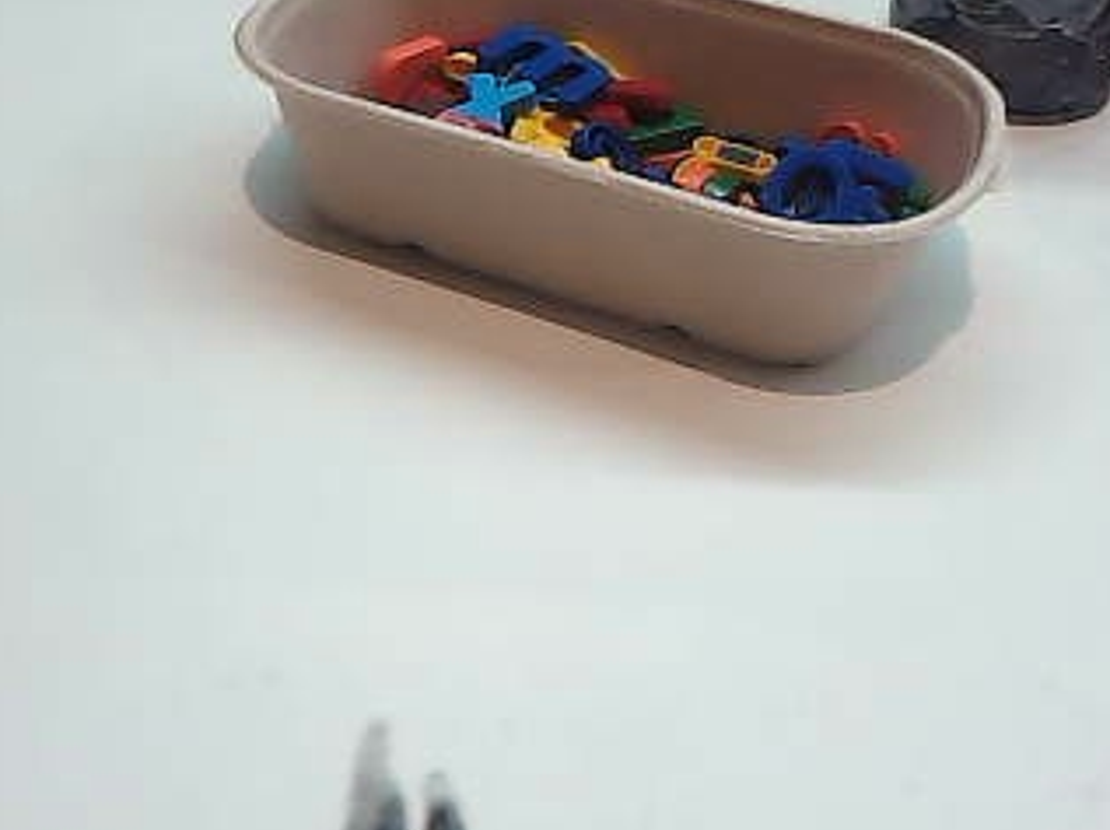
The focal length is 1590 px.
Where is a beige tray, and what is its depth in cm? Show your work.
Position in the image: (758, 285)
Opposite edges: (239, 53), (943, 225)
Span in the image = √((943 - 239)² + (225 - 53)²) = 725 px
Physical span ≈ 16.9 cm
Distance = focal length × physical span / span in the image = 1590 × 16.9 / 725 = 37.1 cm
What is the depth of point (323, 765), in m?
0.27
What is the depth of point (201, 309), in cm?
37.6
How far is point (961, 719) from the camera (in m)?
0.29
